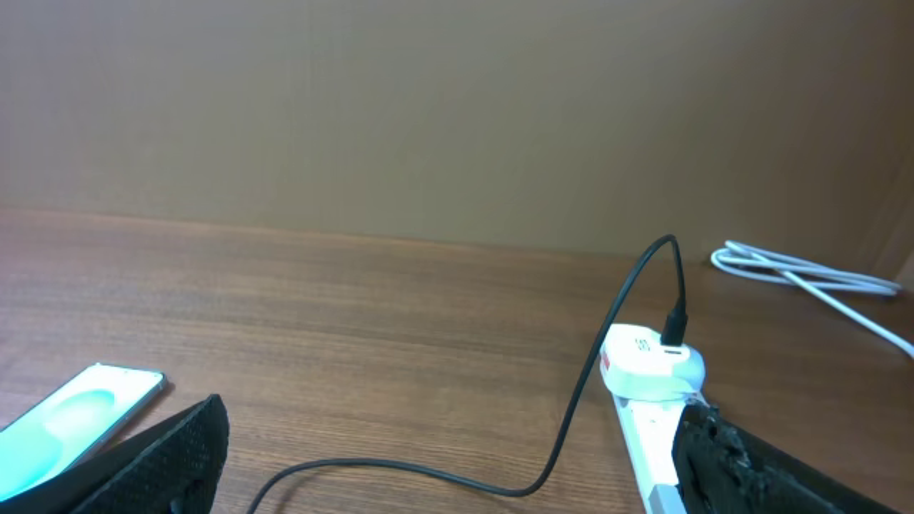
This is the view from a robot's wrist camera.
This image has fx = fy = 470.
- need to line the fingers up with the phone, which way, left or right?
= left
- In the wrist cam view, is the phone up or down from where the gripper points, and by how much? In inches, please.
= 6.4 down
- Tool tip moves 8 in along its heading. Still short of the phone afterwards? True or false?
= false
